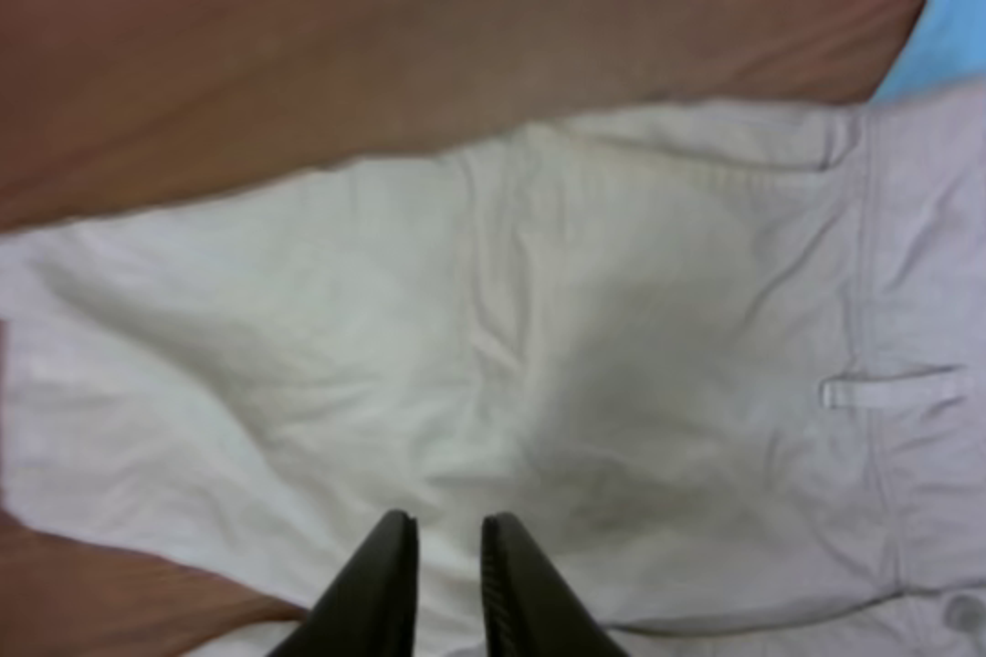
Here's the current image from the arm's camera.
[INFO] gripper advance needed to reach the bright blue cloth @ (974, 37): 8.6 in.
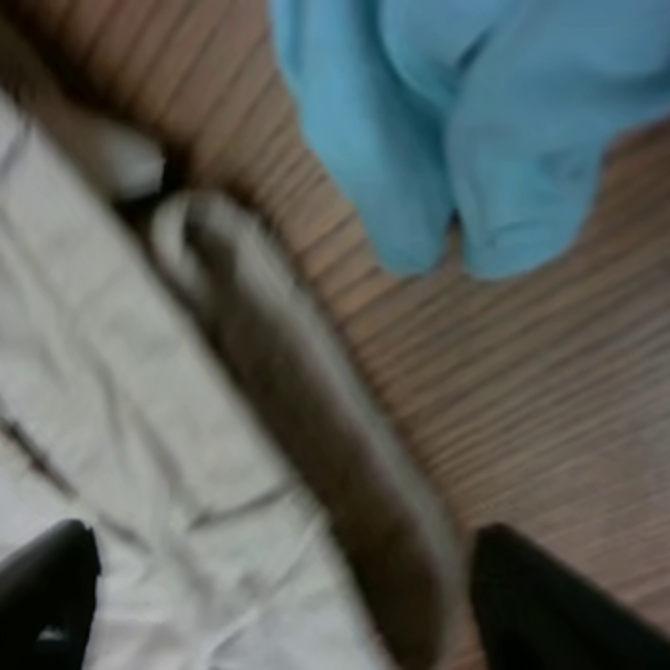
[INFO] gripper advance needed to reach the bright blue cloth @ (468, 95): 3.0 in.
